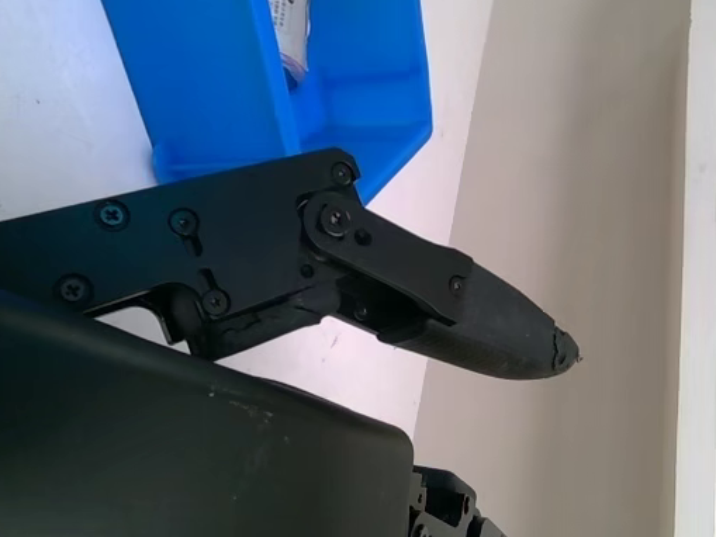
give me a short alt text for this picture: black robot gripper beside a blue bin
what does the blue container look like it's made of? it looks like it's made of smooth molded plastic.
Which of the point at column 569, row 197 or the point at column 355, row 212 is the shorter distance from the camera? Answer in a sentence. In this photo, of the point at column 569, row 197 and the point at column 355, row 212, the one closer to the camera is the point at column 355, row 212.
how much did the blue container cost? can't tell from the photo
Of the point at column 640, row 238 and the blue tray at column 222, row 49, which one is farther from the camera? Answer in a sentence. Of the blue tray at column 222, row 49 and the point at column 640, row 238, the camera is farther from the point at column 640, row 238.
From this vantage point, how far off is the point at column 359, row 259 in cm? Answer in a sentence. The distance from the camera to the point at column 359, row 259 comes out to 8.6 cm.
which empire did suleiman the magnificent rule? he ruled the ottoman empire in the 16th century.
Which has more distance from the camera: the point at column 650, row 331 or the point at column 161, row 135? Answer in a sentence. Between the point at column 161, row 135 and the point at column 650, row 331, the one lying at greater depth is the point at column 650, row 331.
